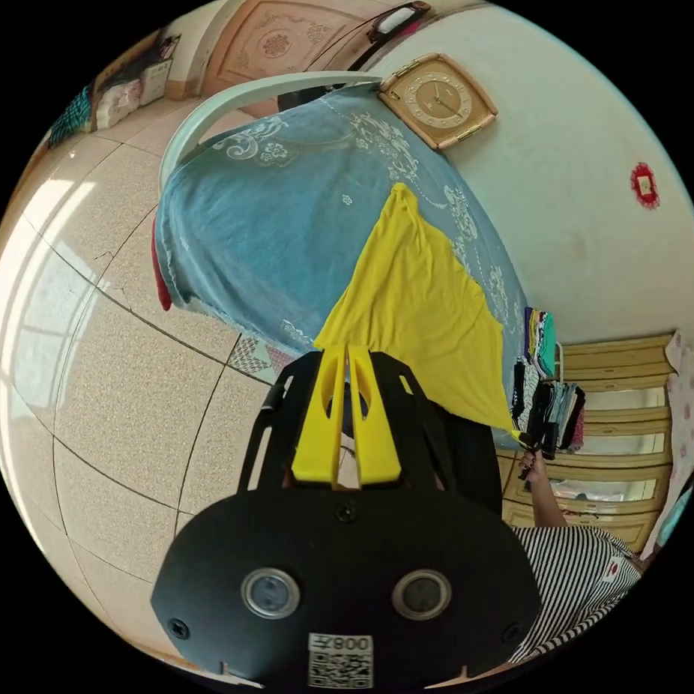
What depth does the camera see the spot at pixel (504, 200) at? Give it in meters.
0.862 m
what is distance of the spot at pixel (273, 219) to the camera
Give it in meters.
0.295 m
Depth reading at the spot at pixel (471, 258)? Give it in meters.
0.740 m
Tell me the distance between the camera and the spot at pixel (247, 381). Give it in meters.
0.872 m
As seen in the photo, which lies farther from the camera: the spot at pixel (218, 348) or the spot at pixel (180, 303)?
the spot at pixel (218, 348)
